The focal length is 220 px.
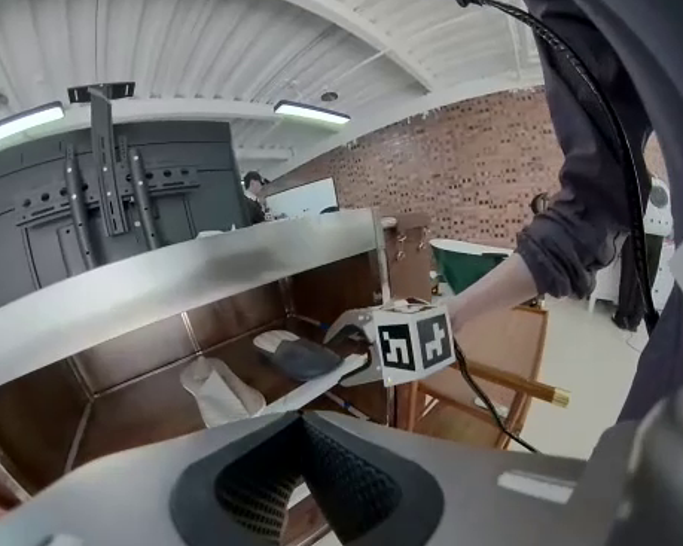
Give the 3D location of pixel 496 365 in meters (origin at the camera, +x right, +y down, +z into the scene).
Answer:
(0.457, 0.248, 0.569)

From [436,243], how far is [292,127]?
10.291 feet

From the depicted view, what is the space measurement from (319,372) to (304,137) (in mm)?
4913

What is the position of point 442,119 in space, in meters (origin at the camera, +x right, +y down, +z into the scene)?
(1.444, -2.133, 2.833)

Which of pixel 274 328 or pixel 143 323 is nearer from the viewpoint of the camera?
pixel 143 323

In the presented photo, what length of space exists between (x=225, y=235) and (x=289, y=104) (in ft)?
9.02

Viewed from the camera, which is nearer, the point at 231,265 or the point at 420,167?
the point at 231,265

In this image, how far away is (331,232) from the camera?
364mm

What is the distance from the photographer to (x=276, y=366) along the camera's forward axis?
0.48m

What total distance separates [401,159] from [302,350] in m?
3.65

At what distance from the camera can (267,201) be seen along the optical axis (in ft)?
11.30

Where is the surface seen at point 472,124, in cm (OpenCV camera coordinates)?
(174.9, -196.4, 260.9)

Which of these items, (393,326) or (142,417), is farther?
(142,417)

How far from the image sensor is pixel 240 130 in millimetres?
3292

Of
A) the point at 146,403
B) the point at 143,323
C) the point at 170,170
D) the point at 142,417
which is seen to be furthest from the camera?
the point at 170,170

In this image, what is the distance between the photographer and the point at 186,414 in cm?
32.4

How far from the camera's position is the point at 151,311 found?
193 mm

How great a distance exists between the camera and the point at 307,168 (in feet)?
15.19

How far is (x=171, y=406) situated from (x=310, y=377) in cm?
31.8

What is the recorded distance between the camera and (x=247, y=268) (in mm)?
272

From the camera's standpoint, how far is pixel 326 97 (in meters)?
2.36

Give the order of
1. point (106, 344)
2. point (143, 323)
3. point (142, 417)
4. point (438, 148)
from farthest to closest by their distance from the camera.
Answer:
point (438, 148), point (106, 344), point (142, 417), point (143, 323)

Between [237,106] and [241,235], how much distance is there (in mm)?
3284
